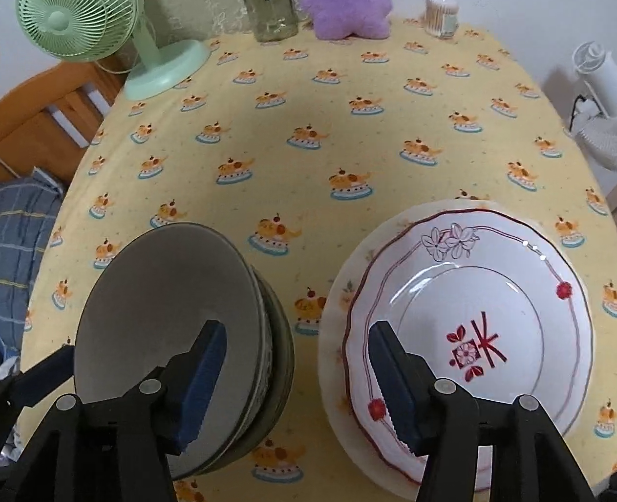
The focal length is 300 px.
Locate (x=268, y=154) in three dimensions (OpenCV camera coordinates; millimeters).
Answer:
(-40, -97, 292)

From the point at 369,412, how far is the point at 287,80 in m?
0.372

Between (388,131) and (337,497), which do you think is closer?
(337,497)

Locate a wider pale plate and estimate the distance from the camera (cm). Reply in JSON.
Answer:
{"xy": [333, 322], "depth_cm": 17.4}

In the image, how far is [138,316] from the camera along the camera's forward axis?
13.7cm

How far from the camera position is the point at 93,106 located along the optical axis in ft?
1.808

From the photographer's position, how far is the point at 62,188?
73.2 centimetres

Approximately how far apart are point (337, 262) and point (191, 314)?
0.427ft

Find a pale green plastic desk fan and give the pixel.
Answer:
(76, 4)

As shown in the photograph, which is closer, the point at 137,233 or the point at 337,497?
the point at 337,497

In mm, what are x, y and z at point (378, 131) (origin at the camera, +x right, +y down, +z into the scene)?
(73, -122, 288)

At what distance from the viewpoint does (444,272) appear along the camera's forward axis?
18.8 cm

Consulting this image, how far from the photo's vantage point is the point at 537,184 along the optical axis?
0.241 m

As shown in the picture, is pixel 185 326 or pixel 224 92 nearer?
pixel 185 326

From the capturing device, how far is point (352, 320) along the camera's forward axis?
0.537 feet

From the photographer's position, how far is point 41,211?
2.069 ft

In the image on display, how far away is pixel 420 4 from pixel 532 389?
23.61 inches

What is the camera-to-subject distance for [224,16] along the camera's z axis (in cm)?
42.5

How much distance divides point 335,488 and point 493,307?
0.166 metres
